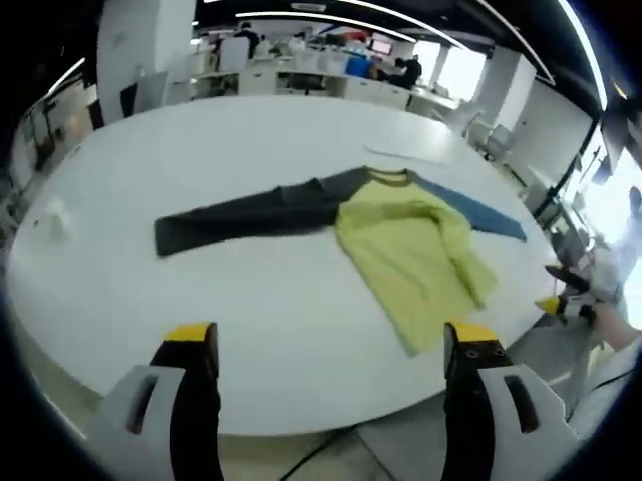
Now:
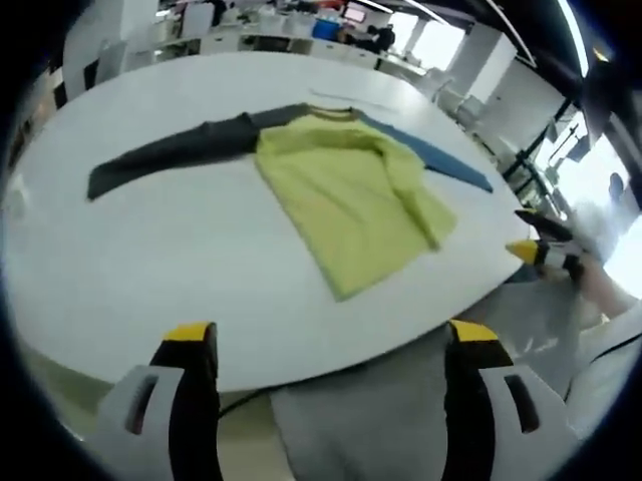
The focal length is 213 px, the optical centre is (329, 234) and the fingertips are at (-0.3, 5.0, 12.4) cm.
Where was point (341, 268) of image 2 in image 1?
[414, 333]
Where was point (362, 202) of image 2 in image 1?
[426, 274]
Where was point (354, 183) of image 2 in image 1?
[418, 254]
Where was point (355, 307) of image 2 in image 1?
[421, 360]
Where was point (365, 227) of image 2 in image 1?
[429, 296]
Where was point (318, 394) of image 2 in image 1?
[401, 428]
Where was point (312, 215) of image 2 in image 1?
[389, 290]
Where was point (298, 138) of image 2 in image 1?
[372, 213]
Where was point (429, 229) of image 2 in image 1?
[476, 292]
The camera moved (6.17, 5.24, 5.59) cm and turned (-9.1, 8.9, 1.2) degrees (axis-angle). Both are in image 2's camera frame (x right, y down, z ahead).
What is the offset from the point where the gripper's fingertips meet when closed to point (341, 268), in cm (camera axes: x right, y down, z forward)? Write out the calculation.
In image 1: (414, 333)
Lens distortion: too large to triangulate
Estimated depth ≈ 22.4 cm
Right of the camera = (x - centre x) × depth / focal length = (341 - 329) × 22.4 / 213 = 1.3 cm
Down from the camera = (y - centre y) × depth / focal length = (268 - 234) × 22.4 / 213 = 3.6 cm
From the fingertips = (right, down, depth) - fingertips = (1.3, 3.6, 22.4) - (-0.3, 5.0, 12.4) = (1.6, -1.4, 10.0) cm
Between the fingers? no
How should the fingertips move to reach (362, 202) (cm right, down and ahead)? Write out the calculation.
In image 1: (426, 274)
Lens distortion: too large to triangulate
Estimated depth ≈ 28.7 cm
Right of the camera = (x - centre x) × depth / focal length = (362 - 329) × 28.7 / 213 = 4.4 cm
Down from the camera = (y - centre y) × depth / focal length = (202 - 234) × 28.7 / 213 = -4.3 cm
From the fingertips = (right, down, depth) - fingertips = (4.4, -4.3, 28.7) - (-0.3, 5.0, 12.4) = (4.7, -9.3, 16.3) cm
Between the fingers? no
